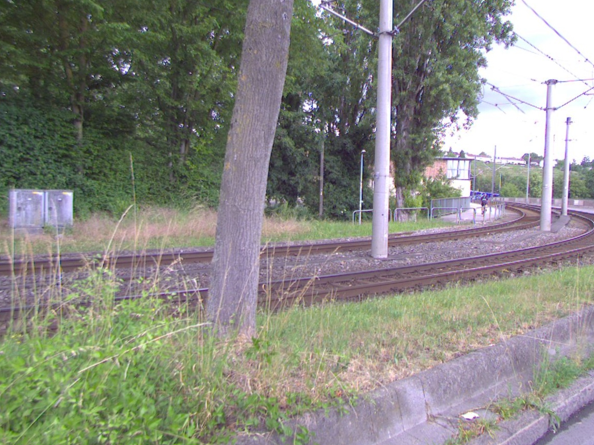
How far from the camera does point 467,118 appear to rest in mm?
30112

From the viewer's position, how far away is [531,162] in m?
60.2

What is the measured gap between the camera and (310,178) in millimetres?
27753

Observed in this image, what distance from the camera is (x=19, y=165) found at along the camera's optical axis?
614 inches

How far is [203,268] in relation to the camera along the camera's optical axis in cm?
948

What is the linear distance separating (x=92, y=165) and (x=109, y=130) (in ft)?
6.24

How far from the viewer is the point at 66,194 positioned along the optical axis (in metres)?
14.7

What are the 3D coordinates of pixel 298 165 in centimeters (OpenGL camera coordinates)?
(7, 304, -2808)

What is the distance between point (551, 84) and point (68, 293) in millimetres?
21809

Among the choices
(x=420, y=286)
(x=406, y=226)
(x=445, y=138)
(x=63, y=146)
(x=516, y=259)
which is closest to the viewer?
(x=420, y=286)

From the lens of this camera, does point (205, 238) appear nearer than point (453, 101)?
Yes

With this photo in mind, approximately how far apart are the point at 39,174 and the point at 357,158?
2004cm

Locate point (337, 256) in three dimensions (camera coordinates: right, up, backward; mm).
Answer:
(953, -752, -11831)

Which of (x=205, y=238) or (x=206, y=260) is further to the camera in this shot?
(x=205, y=238)

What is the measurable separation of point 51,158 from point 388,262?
35.9 feet

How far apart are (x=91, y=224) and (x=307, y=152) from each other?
15.4 m

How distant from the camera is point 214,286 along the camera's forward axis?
8027mm

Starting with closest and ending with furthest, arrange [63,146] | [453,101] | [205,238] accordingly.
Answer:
[205,238] < [63,146] < [453,101]

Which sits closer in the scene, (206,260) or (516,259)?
(206,260)

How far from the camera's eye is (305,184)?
3034 centimetres

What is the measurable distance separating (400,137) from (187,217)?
53.6 ft

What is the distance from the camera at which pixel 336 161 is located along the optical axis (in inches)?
1222

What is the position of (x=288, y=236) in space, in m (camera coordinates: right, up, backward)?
(-0.27, -0.44, -16.80)
